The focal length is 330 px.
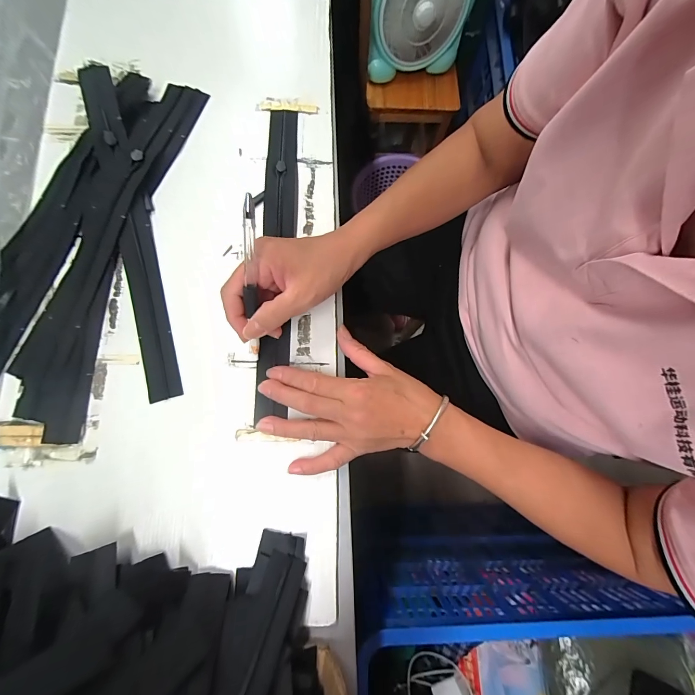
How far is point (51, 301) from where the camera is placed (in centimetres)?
31.2

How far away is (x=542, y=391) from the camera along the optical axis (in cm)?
31.9

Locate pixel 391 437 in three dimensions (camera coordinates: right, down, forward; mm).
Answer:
(40, 81, 294)

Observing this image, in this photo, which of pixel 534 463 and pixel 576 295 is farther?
pixel 534 463

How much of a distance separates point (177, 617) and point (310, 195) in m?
0.394

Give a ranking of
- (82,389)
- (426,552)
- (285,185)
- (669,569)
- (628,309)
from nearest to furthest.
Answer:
(628,309), (669,569), (82,389), (285,185), (426,552)

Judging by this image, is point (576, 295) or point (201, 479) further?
point (201, 479)

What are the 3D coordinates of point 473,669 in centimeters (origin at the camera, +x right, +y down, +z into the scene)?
(21.2, 54.4, 55.1)

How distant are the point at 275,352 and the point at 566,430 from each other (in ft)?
0.981

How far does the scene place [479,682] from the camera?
1.783 ft

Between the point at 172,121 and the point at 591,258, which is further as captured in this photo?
the point at 172,121

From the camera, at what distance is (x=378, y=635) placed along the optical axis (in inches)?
15.72

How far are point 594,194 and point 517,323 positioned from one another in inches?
4.71

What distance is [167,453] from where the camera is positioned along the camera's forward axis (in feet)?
0.968

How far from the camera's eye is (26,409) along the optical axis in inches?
11.59

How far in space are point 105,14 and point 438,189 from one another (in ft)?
1.593

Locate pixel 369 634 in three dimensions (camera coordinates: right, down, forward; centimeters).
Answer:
(2.7, 35.3, 40.0)

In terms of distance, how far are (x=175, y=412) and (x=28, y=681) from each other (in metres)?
0.176

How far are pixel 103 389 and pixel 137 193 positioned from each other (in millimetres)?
200

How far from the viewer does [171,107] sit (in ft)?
1.182

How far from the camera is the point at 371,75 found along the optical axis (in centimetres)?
75.1

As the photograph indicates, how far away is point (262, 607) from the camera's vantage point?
0.255 m

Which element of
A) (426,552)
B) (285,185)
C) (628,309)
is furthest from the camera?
(426,552)
